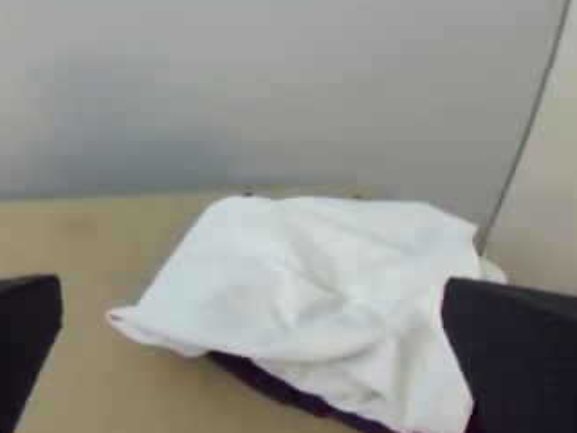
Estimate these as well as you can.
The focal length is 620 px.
Measured from the camera, the closer of pixel (514, 356) and pixel (487, 255) is pixel (514, 356).
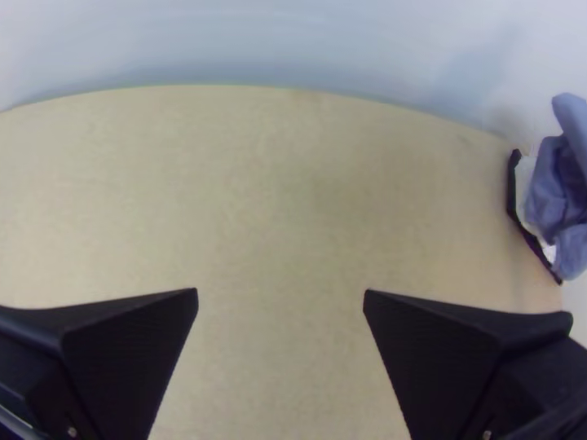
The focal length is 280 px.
Measured from the camera, the closer of pixel (188, 308) and pixel (278, 148) is pixel (188, 308).
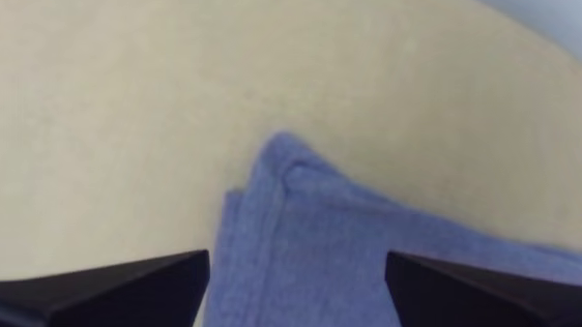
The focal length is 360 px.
Measured from the camera, the closer of pixel (44, 249) and pixel (552, 97) is pixel (44, 249).
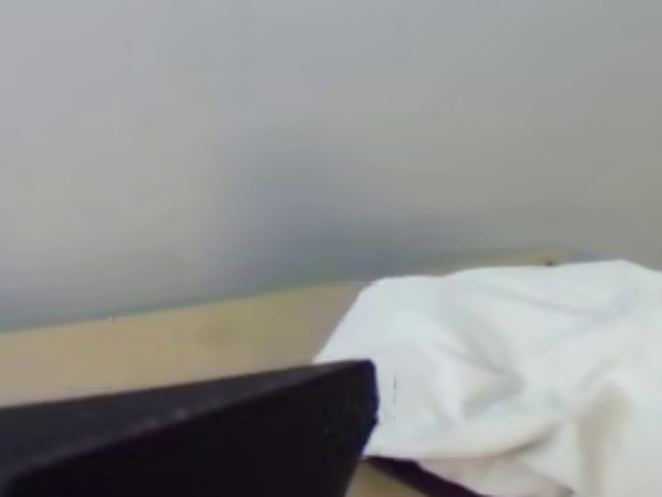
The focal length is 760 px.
Measured from the camera, the closer of pixel (572, 282) and pixel (124, 267) is pixel (572, 282).
